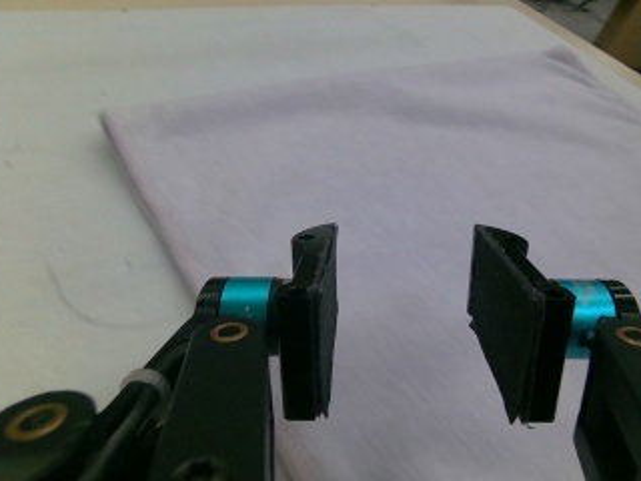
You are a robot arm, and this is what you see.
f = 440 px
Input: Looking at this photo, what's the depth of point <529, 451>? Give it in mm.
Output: About 140 mm
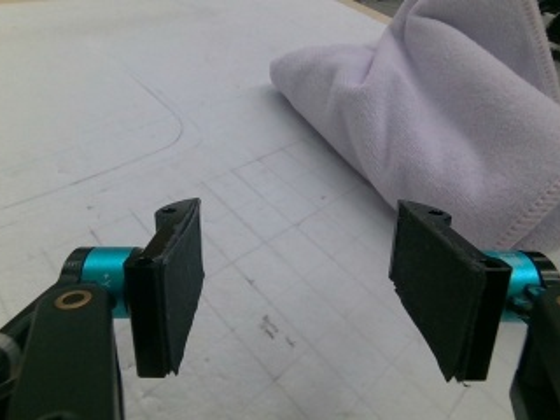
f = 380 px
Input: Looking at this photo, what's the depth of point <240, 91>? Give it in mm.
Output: About 270 mm
